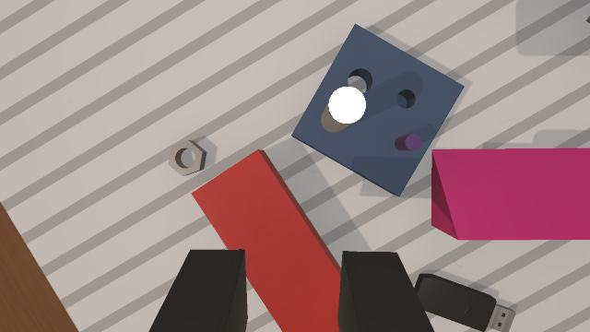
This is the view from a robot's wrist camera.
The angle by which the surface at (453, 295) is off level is 0°.
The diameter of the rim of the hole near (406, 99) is 0.009 meters.
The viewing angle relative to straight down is 2°.
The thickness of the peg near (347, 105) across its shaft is 0.012 meters.
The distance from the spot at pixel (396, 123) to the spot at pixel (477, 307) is 0.102 meters.
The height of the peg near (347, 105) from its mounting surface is 0.049 meters.
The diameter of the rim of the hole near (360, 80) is 0.012 meters.
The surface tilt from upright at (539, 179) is 52°.
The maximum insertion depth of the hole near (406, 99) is 0.014 meters.
